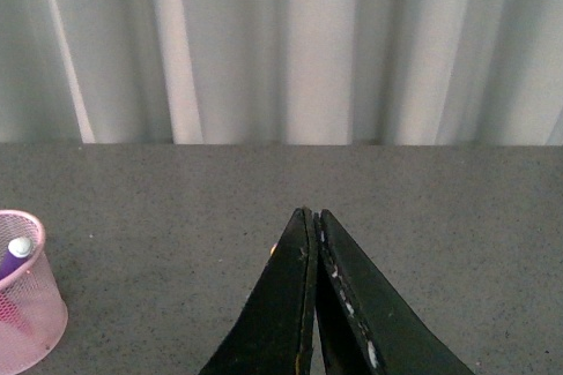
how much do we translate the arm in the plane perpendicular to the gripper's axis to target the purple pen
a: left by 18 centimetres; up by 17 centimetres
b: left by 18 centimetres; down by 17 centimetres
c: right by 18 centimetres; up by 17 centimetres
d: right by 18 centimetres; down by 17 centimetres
b
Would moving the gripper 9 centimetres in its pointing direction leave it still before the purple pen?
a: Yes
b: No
a
